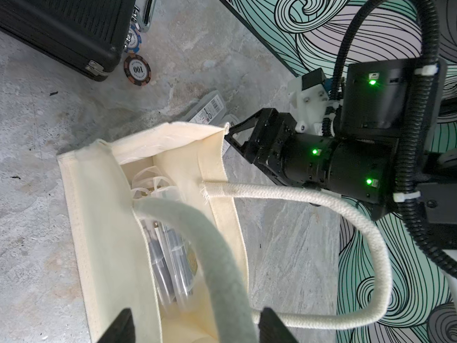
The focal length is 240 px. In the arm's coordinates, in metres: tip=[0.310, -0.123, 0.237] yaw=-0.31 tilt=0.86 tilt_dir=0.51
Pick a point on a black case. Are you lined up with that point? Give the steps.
Black case: at (64, 5)
Going straight down, the gripper lands at: (196, 314)
Offset right in the image ≈ -0.031 m
Offset up in the image ≈ 0.226 m
Image right, in the arm's axes = (cos(yaw), sin(yaw)) = (cos(-0.31), sin(-0.31)) = (0.952, -0.305)
Image up, in the arm's axes = (-sin(yaw), cos(yaw)) = (0.305, 0.952)
Move = offset right · image right + offset up · image up = -0.031 · (0.952, -0.305) + 0.226 · (0.305, 0.952) = (0.039, 0.225) m
Target = tip + move = (0.310, -0.123) + (0.039, 0.225) = (0.349, 0.102) m
Distance to move = √(0.039² + 0.225²) = 0.228 m
Lined up (within 0.02 m)? 0.228 ≥ 0.02, so no
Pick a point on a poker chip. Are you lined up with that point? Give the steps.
Poker chip: at (138, 69)
Going straight down, the gripper lands at: (196, 314)
Offset right in the image ≈ 0.072 m, ignoring height (the point only appears left of the landing spot because of the viewpoint)
Offset up in the image ≈ 0.227 m
Image right, in the arm's axes = (cos(yaw), sin(yaw)) = (cos(-0.31), sin(-0.31)) = (0.952, -0.305)
Image up, in the arm's axes = (-sin(yaw), cos(yaw)) = (0.305, 0.952)
Move = offset right · image right + offset up · image up = 0.072 · (0.952, -0.305) + 0.227 · (0.305, 0.952) = (0.138, 0.194) m
Target = tip + move = (0.310, -0.123) + (0.138, 0.194) = (0.448, 0.071) m
Distance to move = √(0.138² + 0.194²) = 0.238 m
Lined up (within 0.02 m)? 0.238 ≥ 0.02, so no
